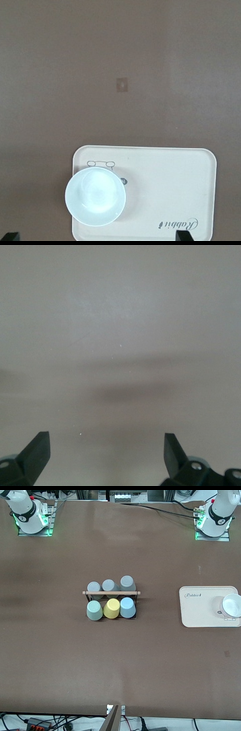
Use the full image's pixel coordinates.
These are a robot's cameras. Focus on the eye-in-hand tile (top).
Test item: indicate whether the white bowl at (95, 197) is located left or right of the gripper.
My answer: left.
How far is the tray at (181, 182) laterally from where the fingertips are?
Just about 0.151 m right.
What's the approach-axis offset to the white bowl at (95, 197) from the fingertips?
Around 0.380 m forward.
Please estimate how far the tray at (181, 182) lies ahead of the gripper tips along its pointing axis.
0.395 m along the approach axis.
